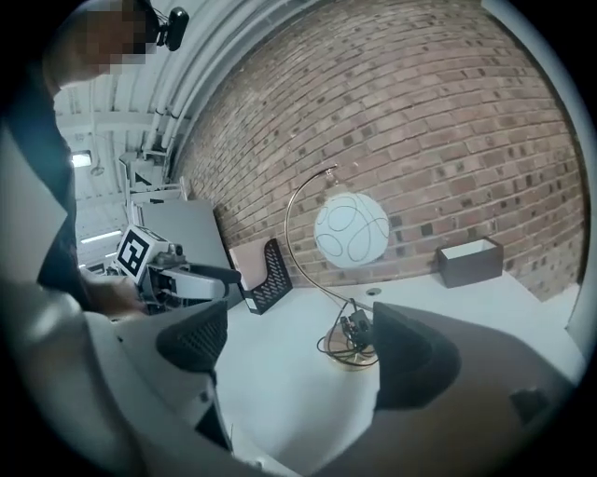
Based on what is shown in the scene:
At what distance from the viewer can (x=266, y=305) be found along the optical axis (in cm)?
61.5

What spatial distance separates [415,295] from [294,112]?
89.6 centimetres

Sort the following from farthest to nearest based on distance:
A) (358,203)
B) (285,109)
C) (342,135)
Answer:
(285,109), (342,135), (358,203)

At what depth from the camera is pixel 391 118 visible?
365mm

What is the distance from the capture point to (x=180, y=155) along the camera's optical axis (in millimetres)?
1370

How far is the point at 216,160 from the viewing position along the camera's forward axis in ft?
3.025

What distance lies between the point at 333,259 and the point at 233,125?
1.080 meters

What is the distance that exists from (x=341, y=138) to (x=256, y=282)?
0.724 meters

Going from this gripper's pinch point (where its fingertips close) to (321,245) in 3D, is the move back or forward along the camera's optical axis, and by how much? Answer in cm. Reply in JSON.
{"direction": "forward", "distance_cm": 12.4}

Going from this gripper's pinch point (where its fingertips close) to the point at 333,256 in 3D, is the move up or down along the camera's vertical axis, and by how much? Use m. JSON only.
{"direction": "up", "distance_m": 0.022}

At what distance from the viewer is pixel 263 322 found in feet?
1.703

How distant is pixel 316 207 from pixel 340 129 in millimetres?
339

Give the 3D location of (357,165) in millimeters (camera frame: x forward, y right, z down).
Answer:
(478, 220, -272)

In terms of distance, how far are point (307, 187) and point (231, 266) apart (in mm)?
817

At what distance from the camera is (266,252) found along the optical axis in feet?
2.292

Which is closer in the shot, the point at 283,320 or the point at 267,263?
the point at 283,320

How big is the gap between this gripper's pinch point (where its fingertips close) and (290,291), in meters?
0.695

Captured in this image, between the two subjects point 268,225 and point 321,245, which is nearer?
point 321,245

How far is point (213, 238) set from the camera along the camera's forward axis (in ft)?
3.021

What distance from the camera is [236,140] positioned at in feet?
2.520

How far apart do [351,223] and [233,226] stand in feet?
3.121

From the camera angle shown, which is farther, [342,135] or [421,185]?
[342,135]

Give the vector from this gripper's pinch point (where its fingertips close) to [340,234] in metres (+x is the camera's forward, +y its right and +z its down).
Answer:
(0.090, 0.065, -0.057)

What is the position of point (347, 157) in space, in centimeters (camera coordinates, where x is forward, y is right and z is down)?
(48.9, 18.6, -30.8)

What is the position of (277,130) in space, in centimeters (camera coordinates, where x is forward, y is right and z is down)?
(60.9, -11.1, -53.8)

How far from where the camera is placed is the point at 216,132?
864 mm

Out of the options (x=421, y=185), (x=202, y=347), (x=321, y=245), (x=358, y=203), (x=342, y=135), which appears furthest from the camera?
(x=342, y=135)
